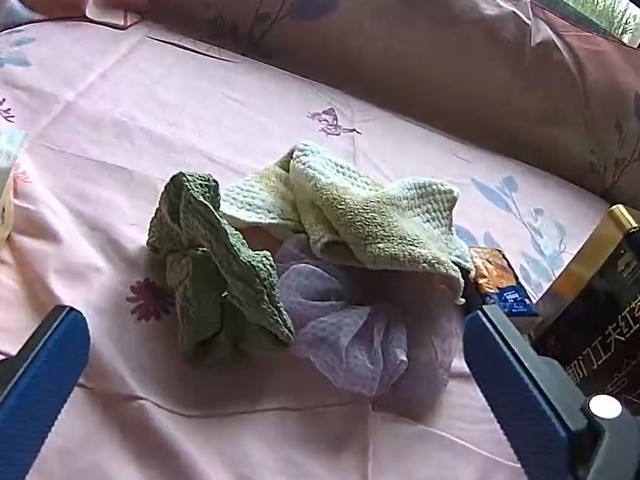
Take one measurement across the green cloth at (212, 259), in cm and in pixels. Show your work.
Actual size ≈ 9.6 cm
Edges: (183, 172), (244, 355)
Size in pixels = √((244 − 183)² + (355 − 172)²) = 193 px
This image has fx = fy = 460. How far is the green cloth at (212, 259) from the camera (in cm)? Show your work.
Depth = focal length × actual size ÷ size in pixels = 460 × 9.6 ÷ 193 = 22.9 cm
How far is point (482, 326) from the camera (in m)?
0.099
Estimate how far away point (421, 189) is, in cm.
30.1
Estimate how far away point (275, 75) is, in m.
0.505
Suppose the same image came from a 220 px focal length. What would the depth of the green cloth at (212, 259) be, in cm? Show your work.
Depth = focal length × actual size ÷ size in pixels = 220 × 9.6 ÷ 193 = 10.9 cm
